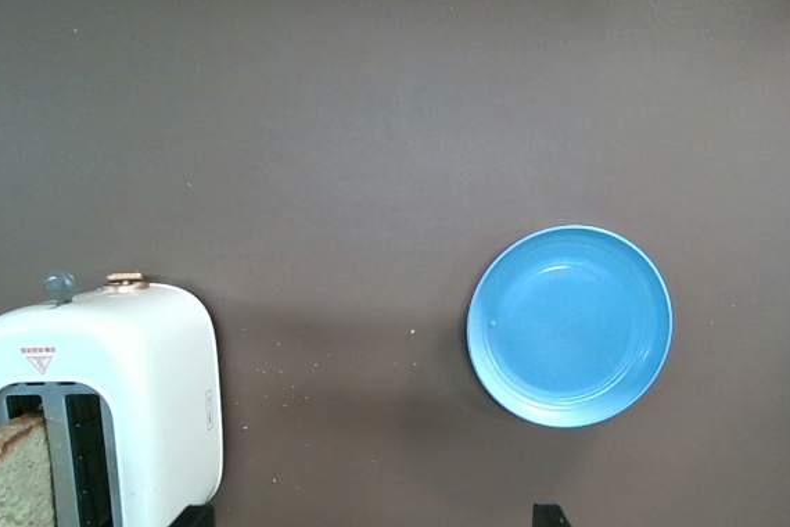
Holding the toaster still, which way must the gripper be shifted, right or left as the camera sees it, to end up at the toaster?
Left.
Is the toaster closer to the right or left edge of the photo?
Left.
